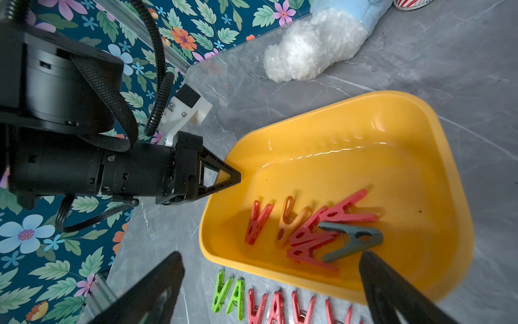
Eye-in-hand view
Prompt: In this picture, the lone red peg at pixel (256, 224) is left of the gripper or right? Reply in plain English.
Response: Confirmed: left.

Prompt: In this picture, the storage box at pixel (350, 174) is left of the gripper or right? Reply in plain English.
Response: Confirmed: right.

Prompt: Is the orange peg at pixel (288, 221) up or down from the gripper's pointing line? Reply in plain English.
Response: In the gripper's own frame, the vertical direction toward the orange peg at pixel (288, 221) is down.

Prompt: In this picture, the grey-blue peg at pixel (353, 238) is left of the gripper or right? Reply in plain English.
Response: Confirmed: right.

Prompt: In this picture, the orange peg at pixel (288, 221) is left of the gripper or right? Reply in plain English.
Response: Confirmed: right.

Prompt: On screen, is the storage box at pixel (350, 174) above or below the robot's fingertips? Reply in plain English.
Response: In the image, the storage box at pixel (350, 174) is above the robot's fingertips.

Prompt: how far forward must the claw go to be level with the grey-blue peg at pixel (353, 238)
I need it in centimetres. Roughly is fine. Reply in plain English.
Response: 9 cm in the pointing direction.

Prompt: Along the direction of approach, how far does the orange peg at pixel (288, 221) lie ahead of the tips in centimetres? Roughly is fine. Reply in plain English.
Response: 14 cm more.

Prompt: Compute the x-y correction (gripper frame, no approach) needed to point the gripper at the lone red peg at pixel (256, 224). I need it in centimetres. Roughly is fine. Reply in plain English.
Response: Go 1 cm left and 12 cm down.

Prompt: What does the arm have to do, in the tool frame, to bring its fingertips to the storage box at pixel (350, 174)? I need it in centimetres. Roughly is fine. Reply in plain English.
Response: You'd move 11 cm right, 4 cm down and 15 cm forward.

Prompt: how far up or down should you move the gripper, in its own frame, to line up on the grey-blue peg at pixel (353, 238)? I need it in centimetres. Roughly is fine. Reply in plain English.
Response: It's 8 cm down.

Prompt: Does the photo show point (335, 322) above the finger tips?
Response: No.

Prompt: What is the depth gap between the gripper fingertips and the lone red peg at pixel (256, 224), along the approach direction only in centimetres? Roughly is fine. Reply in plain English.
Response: 15 cm in the pointing direction.

